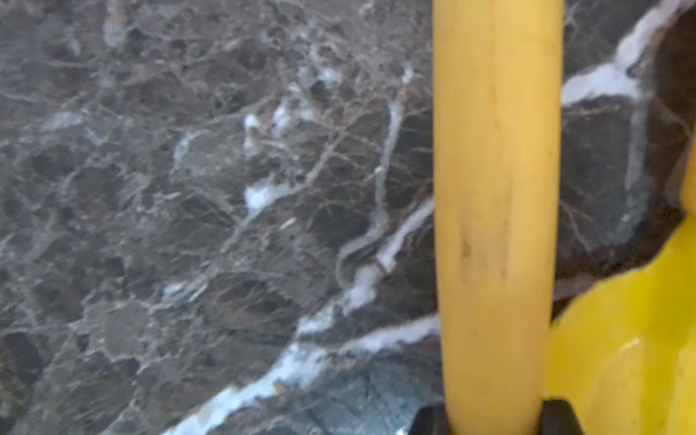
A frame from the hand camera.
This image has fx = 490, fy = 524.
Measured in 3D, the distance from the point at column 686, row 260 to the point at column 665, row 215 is 1.3 centimetres.
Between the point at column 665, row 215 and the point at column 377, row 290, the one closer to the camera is the point at column 665, row 215.
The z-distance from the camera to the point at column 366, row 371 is 13.0 centimetres.
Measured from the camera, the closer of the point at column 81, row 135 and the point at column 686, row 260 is the point at column 686, row 260.
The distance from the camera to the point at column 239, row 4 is 12.9 centimetres.
